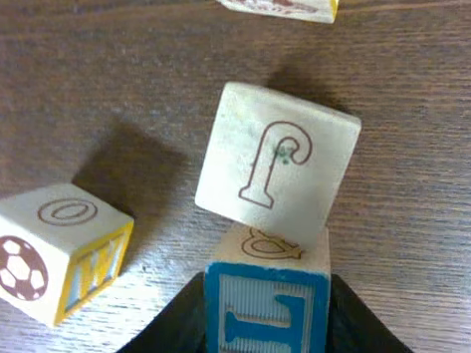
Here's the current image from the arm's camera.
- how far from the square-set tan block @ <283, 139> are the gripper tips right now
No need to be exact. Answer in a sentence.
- Right now, the square-set tan block @ <283, 139> is 5 cm from the gripper tips.
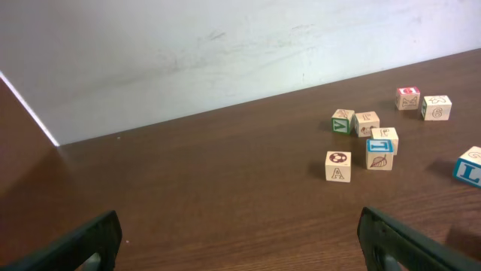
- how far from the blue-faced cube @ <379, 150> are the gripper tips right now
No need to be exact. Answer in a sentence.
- Right now, the blue-faced cube @ <379, 150> is 28 cm from the gripper tips.
